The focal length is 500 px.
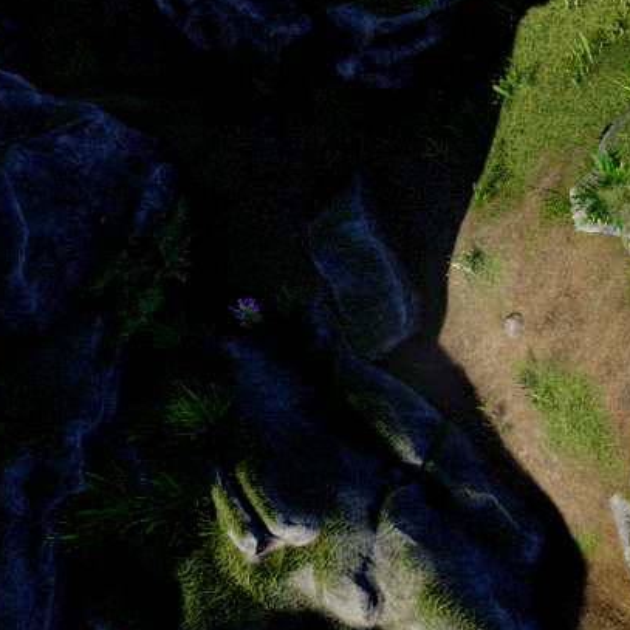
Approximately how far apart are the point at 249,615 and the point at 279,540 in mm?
835

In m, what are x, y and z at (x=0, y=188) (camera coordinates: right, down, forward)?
(-4.47, -1.82, 7.46)

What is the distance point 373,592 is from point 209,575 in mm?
1923

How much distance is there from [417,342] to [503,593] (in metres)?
3.82

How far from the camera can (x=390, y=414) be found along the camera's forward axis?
6.90 m

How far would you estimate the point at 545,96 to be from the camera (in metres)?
6.98

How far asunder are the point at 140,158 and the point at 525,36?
685 cm

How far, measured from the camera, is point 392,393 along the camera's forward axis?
7.24m

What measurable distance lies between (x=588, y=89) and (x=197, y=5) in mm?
8410

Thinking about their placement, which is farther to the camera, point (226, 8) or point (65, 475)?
point (226, 8)

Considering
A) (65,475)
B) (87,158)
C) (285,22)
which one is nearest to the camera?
(65,475)

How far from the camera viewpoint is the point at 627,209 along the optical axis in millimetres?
5022

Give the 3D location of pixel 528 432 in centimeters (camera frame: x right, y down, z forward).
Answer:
(294, 161, 659)

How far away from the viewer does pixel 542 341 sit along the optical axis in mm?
6252

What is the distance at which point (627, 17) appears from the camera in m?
6.35

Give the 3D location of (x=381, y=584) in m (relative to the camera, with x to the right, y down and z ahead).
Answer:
(0.79, 3.11, 5.71)

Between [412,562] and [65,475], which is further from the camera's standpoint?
[65,475]

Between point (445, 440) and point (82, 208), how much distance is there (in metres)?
6.58

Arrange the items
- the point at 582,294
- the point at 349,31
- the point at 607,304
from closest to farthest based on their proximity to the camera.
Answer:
the point at 607,304, the point at 582,294, the point at 349,31

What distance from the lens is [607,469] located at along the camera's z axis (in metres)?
5.42

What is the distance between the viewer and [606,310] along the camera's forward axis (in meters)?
5.27

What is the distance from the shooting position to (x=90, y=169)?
8.49 m

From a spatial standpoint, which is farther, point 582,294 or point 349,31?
point 349,31
